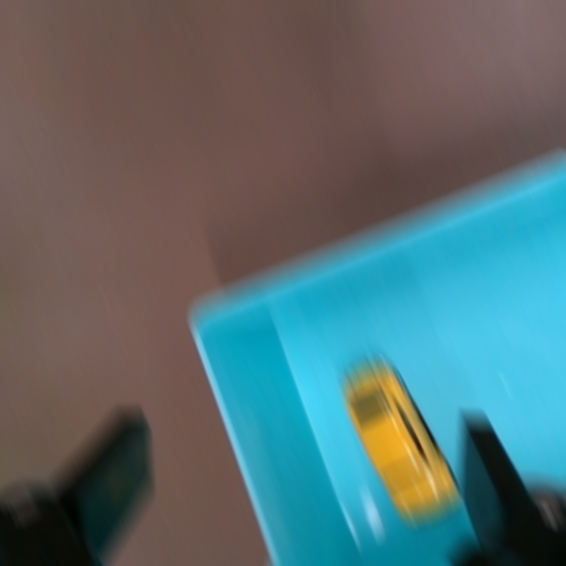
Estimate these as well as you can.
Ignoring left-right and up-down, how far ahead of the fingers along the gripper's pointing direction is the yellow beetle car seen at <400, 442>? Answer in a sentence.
The axial distance from the jaws to the yellow beetle car seen at <400, 442> is 18.4 centimeters.

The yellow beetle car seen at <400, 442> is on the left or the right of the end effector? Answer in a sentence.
The side of the gripper that the yellow beetle car seen at <400, 442> is on is the right.

